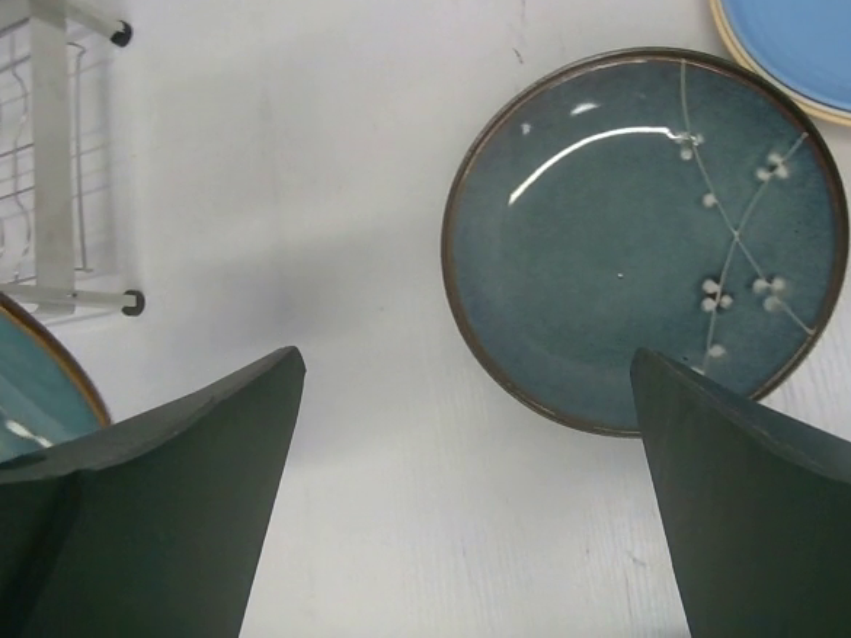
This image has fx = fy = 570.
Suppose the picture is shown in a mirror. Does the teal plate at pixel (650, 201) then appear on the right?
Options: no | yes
no
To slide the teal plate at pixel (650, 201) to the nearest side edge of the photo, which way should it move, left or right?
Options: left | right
right
